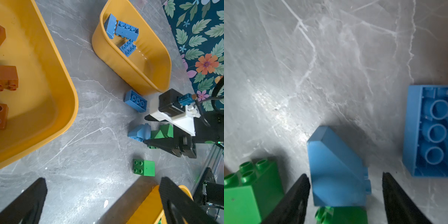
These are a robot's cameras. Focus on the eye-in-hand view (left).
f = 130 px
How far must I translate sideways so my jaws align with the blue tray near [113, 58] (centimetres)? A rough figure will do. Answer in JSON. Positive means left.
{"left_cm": -2}

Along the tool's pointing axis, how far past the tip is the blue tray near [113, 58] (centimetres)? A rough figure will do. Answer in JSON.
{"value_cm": 25}

